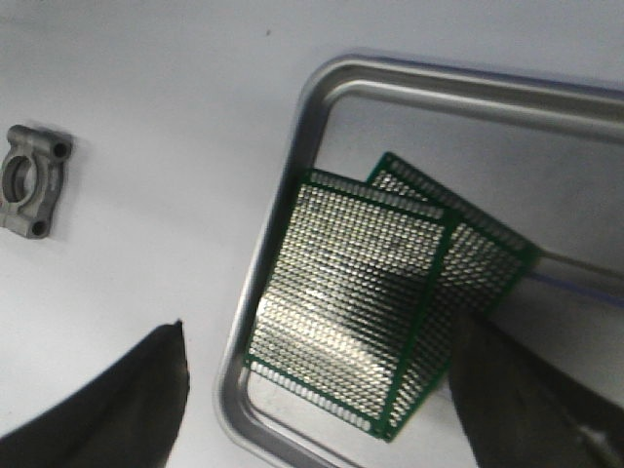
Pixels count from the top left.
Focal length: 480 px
Please report the distance between the lens and the boards located at (322,335). (in inches) Answer: 7.0 in
